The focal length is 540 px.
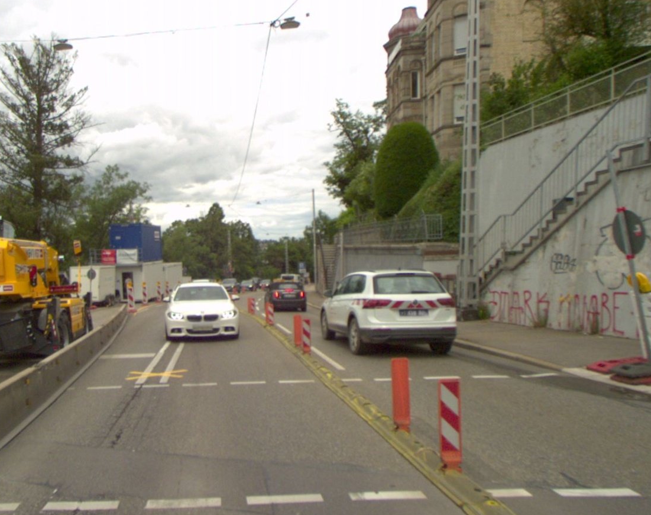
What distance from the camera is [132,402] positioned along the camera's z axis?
22.7 ft

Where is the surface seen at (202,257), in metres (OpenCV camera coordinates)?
(-18.09, -0.12, 75.15)

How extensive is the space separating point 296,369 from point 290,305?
1436 cm

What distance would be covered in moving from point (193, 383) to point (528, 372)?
17.8ft

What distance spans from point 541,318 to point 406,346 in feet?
19.5

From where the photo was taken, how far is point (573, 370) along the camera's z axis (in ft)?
30.9

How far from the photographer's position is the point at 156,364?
32.7 feet

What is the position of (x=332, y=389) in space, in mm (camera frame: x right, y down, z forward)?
(17, 1869, 7780)

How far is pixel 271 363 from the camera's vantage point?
10480 mm

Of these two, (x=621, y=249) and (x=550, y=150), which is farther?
(x=550, y=150)

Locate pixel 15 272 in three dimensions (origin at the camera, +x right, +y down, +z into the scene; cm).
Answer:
(-564, 24, 879)

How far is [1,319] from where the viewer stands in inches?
340

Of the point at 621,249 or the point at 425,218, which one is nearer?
the point at 621,249

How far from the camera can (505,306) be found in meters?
15.3

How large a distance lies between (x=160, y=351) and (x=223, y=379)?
3699mm

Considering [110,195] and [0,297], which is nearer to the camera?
[0,297]

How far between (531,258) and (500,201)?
4.69 metres

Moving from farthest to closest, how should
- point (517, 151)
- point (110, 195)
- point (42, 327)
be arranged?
point (110, 195) → point (517, 151) → point (42, 327)

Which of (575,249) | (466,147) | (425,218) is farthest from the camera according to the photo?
(425,218)

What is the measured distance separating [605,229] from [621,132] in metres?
3.18

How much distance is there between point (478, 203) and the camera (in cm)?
1997

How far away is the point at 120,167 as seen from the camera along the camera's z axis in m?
41.1

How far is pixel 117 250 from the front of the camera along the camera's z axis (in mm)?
35707
